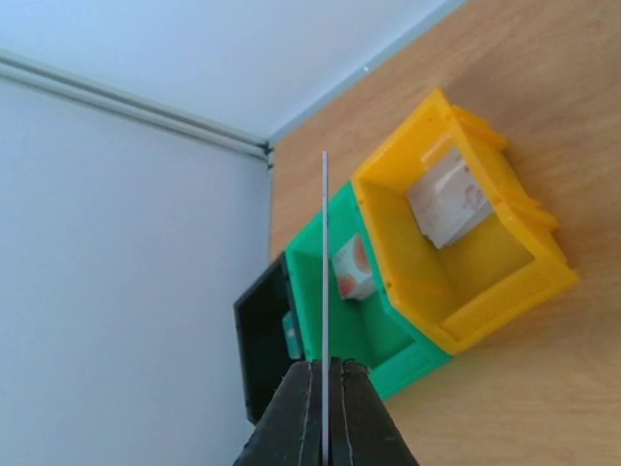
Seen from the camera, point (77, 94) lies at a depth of 70 centimeters.
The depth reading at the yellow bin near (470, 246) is 44 centimeters.
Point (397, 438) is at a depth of 7 centimeters.
